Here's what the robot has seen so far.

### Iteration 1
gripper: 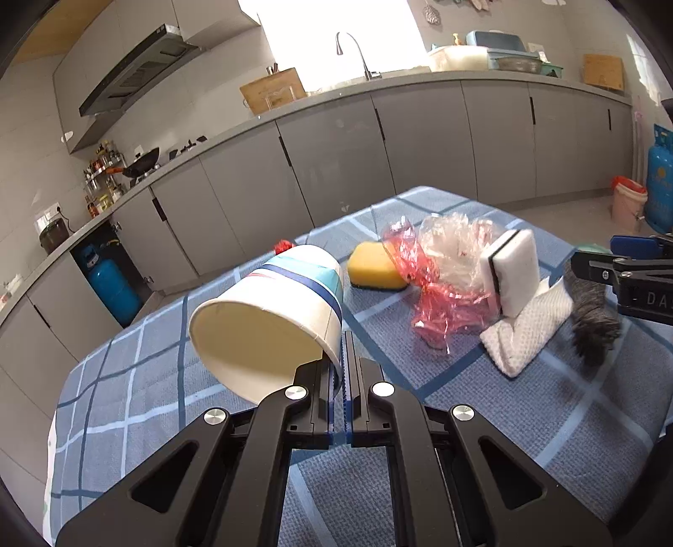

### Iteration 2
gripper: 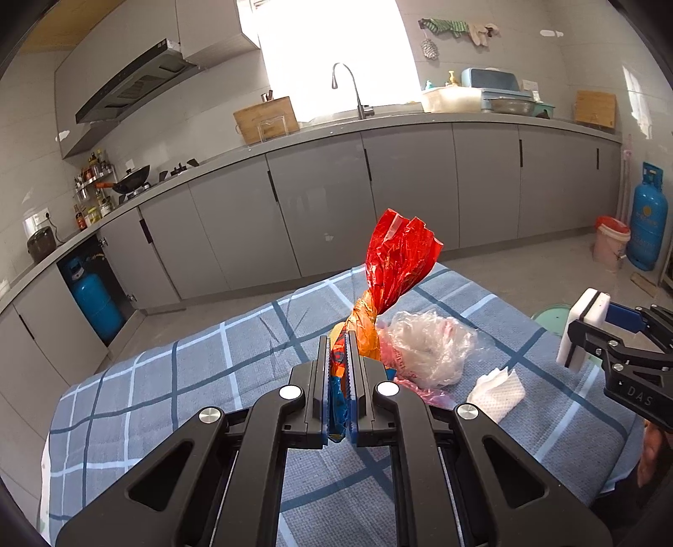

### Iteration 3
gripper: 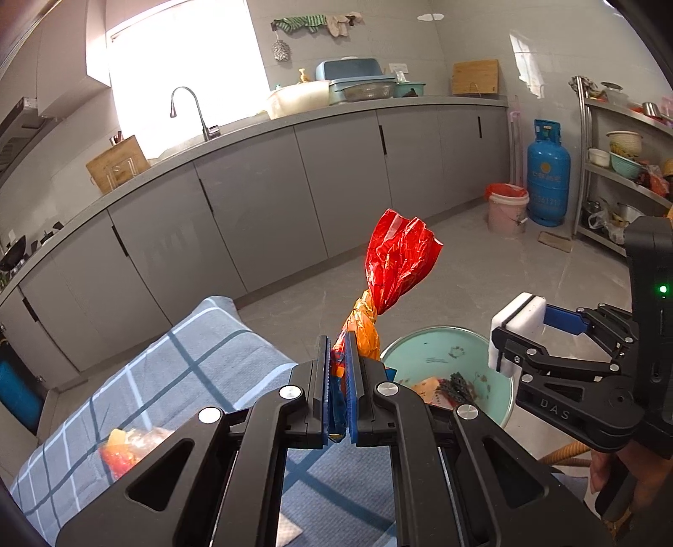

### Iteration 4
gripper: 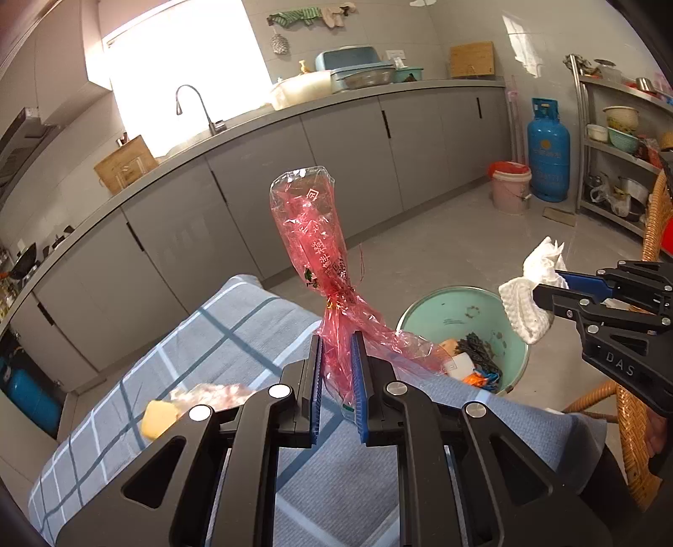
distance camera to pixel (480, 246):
109.8 centimetres.
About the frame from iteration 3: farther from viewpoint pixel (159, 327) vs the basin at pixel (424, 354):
Pixel (159, 327).
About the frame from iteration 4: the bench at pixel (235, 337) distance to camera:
33.9 centimetres.
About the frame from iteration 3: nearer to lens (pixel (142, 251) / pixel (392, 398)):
Pixel (392, 398).
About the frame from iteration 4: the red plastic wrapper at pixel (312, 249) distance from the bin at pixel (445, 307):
39.8 centimetres.
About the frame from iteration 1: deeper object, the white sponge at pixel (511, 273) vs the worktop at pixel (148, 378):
The worktop.
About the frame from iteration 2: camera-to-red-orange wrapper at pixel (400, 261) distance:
16.8 centimetres.
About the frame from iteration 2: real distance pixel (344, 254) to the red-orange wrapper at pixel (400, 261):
113.1 centimetres.
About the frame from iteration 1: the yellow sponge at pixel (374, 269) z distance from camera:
27.2 centimetres.
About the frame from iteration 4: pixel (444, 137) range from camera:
126.4 centimetres.
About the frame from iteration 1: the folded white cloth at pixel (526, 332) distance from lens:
15.8 centimetres.
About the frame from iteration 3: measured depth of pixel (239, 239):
105.5 centimetres.
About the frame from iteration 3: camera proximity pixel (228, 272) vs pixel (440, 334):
Pixel (440, 334).
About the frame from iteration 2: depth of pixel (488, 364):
26.0 centimetres.
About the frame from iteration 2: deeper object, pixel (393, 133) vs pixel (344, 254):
Pixel (344, 254).
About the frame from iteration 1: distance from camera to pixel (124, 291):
136.2 centimetres.
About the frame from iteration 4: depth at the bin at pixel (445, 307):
45.1 centimetres.
